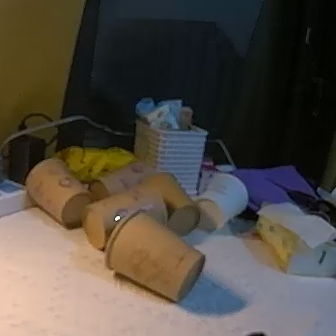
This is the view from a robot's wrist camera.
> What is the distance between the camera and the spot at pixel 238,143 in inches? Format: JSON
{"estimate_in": 45.6}
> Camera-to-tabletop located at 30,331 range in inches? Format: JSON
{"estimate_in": 11.3}
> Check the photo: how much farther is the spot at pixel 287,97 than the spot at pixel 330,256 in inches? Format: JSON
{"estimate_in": 28.9}
